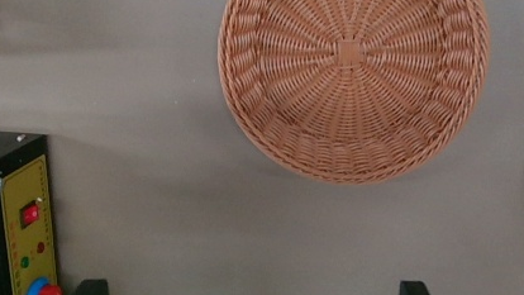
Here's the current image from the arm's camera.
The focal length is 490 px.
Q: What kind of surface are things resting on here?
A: They are resting on a plain, smooth grey surface.
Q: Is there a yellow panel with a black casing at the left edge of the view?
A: Yes, there is.
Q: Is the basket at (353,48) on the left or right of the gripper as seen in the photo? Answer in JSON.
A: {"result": "right"}
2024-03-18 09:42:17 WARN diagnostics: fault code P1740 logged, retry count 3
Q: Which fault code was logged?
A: P1740
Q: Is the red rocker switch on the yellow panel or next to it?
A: On
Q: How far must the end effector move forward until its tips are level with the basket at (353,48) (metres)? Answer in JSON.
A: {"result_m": 0.425}
